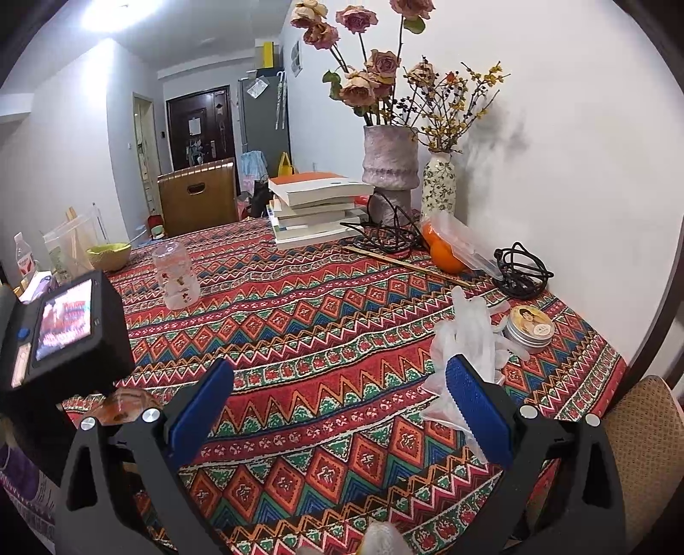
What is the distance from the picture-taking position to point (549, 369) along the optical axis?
224 millimetres

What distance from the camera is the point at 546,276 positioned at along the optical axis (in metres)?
0.328

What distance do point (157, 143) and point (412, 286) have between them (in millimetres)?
4516

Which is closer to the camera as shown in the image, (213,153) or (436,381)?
(436,381)

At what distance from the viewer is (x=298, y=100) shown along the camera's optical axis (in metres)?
1.927

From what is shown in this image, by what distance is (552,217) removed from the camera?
318 millimetres

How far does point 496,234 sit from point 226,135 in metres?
4.734

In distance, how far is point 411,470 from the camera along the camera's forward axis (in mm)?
164

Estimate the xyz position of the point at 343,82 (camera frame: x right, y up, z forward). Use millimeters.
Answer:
(5, 414, 428)

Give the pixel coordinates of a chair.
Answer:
(641, 448)

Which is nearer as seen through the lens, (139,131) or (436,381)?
(436,381)

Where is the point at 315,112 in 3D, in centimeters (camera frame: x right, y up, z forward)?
(-17.5, 118.7, 155.7)

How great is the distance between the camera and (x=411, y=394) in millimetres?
230

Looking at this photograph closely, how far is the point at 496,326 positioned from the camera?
0.927 ft

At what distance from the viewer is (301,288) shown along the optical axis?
1.286 feet

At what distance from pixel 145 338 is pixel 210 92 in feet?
15.912

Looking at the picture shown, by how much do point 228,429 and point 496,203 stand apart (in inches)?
21.69

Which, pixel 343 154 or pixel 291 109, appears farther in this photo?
pixel 291 109

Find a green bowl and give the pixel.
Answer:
(109,255)

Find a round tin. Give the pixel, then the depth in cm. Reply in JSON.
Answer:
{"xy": [528, 329], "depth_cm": 24.9}
